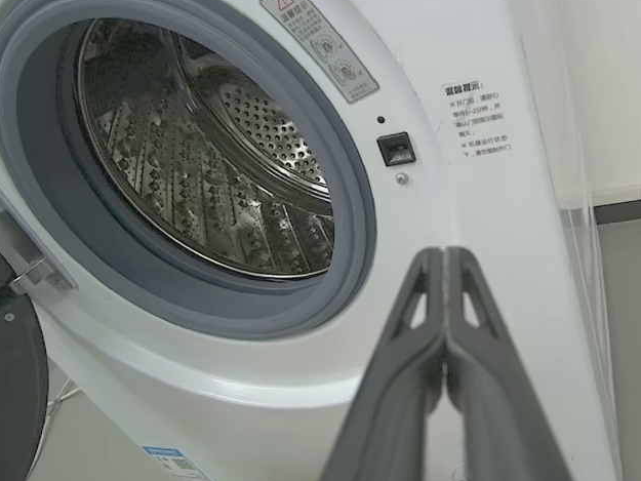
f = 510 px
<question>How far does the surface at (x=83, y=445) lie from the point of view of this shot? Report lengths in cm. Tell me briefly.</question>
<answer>Along the camera's viewing axis, the surface at (x=83, y=445) is 109.4cm out.</answer>
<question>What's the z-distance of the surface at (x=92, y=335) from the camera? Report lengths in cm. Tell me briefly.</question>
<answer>Looking through the camera, the surface at (x=92, y=335) is about 62.0cm away.</answer>
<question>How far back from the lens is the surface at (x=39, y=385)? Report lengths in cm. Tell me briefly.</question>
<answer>The distance from the camera to the surface at (x=39, y=385) is 57.9cm.</answer>
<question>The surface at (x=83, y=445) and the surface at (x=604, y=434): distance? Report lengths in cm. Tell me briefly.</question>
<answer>The actual distance between the surface at (x=83, y=445) and the surface at (x=604, y=434) is close to 100.2cm.</answer>
